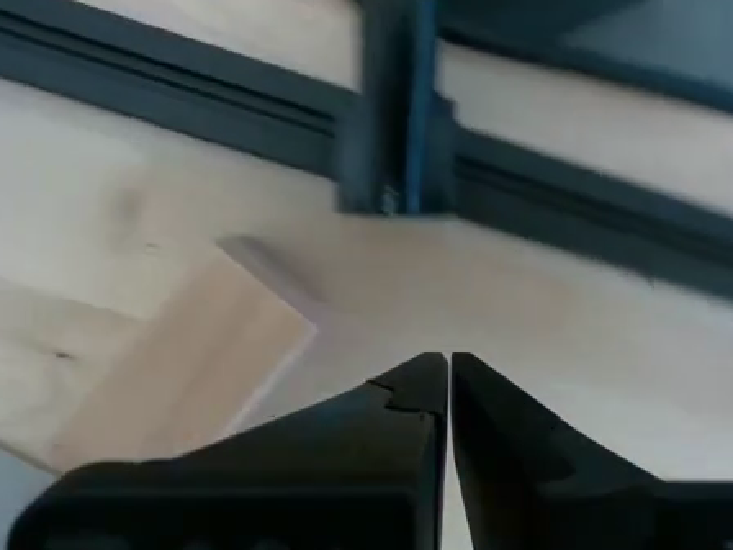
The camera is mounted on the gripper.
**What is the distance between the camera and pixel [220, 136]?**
0.122 m

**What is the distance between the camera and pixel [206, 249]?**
0.141 m

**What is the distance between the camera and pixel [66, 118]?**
0.138 m

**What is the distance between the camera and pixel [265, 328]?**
0.119 m

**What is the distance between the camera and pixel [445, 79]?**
0.133 m

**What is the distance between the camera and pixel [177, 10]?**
0.134 m

